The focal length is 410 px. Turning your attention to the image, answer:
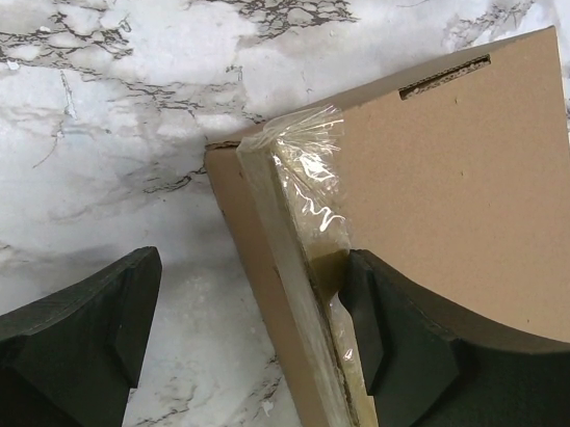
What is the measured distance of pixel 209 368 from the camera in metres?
0.193

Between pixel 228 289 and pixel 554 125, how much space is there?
0.620ft

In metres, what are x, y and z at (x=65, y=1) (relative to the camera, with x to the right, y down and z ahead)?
(-0.082, -0.079, 0.146)

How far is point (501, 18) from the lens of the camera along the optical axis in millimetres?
288

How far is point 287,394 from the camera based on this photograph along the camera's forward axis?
0.219 m

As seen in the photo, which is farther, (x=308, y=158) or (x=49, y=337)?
(x=308, y=158)

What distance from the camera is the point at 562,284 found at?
0.774ft

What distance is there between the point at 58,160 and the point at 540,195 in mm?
229

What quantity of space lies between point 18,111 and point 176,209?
6.9cm

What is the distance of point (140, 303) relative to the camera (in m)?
0.126

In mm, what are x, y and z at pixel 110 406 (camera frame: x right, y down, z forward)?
(-45, 50, 103)

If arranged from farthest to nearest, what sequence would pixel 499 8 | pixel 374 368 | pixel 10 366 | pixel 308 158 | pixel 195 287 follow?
pixel 499 8 → pixel 195 287 → pixel 308 158 → pixel 374 368 → pixel 10 366

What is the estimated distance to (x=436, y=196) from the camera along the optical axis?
0.171 meters

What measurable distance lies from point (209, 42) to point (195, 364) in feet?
0.481

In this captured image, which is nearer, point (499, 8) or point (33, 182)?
point (33, 182)

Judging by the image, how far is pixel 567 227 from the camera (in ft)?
0.764

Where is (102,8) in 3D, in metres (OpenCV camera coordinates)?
(-0.071, -0.079, 0.153)

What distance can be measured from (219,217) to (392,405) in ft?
0.374

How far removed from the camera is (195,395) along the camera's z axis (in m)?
0.190

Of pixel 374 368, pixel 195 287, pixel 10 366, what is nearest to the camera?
pixel 10 366

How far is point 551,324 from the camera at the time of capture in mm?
235

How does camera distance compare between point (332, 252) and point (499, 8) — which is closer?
point (332, 252)

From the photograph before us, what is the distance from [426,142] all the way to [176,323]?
13.2 centimetres
